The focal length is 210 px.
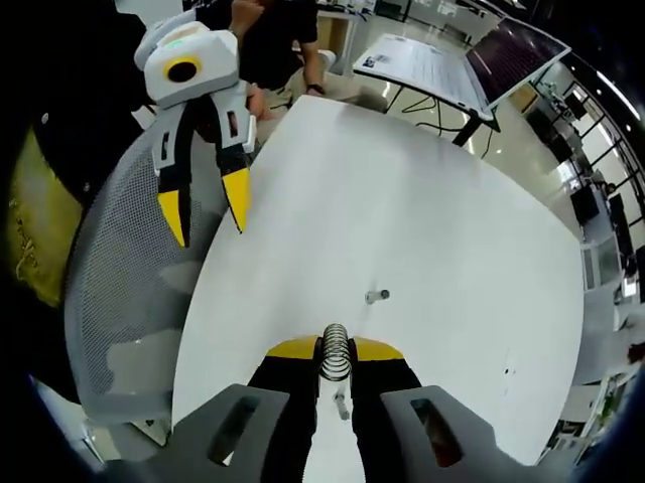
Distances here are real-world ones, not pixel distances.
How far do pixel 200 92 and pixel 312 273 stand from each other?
25.3 cm

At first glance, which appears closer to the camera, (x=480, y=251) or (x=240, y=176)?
(x=240, y=176)

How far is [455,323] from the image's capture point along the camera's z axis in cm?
28.6

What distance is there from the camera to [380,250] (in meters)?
0.310

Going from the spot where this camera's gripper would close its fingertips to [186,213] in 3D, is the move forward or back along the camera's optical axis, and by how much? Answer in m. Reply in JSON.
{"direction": "forward", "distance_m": 0.025}

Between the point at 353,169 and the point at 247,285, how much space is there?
9.95 inches

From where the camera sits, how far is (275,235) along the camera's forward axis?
30.1 cm

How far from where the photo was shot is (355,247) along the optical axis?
1.009 ft

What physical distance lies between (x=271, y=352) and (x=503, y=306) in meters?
0.429

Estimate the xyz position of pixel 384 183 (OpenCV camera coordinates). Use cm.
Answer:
(9.2, -10.7, 34.8)

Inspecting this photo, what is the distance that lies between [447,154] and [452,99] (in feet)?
0.526

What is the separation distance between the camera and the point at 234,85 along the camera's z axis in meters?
0.128

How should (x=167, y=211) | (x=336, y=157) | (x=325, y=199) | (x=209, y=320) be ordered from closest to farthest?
(x=167, y=211) < (x=209, y=320) < (x=325, y=199) < (x=336, y=157)

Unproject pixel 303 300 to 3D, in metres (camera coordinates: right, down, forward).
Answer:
(-0.036, 0.073, 0.277)

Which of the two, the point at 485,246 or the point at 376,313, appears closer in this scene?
the point at 376,313

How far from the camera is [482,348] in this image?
27.6cm

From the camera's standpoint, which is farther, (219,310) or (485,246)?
(485,246)

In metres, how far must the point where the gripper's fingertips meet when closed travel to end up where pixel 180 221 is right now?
0.149

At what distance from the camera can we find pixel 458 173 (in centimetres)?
38.4

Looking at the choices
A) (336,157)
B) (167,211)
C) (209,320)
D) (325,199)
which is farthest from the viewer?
(336,157)

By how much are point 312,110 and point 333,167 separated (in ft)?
0.566

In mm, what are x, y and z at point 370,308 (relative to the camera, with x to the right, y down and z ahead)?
(54, 87, 283)

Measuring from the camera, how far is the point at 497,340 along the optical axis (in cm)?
28.2

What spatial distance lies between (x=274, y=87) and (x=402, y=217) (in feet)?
2.285

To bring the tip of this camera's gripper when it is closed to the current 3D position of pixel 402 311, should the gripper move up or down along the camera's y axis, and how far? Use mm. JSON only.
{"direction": "down", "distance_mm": 33}

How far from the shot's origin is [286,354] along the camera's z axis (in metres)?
0.086

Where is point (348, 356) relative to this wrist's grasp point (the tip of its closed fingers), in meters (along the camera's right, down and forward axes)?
(0.005, -0.006, -0.029)
